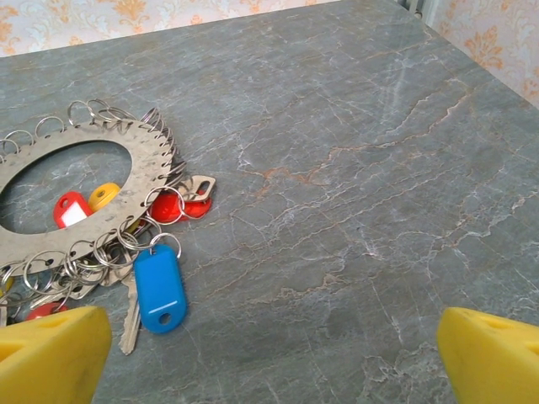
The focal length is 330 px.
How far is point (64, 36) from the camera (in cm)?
37.1
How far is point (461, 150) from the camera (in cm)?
22.1
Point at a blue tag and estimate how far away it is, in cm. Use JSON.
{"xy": [162, 295], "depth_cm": 16.1}
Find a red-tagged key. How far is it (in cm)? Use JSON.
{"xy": [72, 209], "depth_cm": 19.9}
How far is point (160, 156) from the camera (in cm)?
22.1
